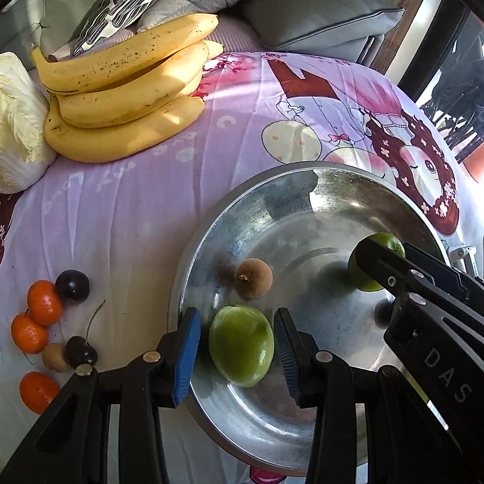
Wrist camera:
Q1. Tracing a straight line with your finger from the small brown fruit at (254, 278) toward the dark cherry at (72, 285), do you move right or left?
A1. left

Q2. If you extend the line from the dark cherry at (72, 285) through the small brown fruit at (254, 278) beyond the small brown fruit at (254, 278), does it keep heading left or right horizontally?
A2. right

